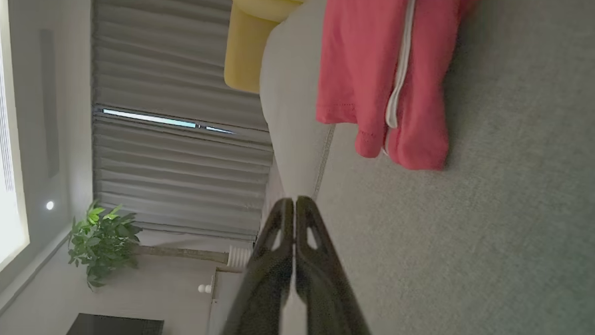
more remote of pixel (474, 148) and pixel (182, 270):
pixel (182, 270)
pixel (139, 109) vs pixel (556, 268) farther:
pixel (139, 109)
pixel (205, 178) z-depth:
155.7 in
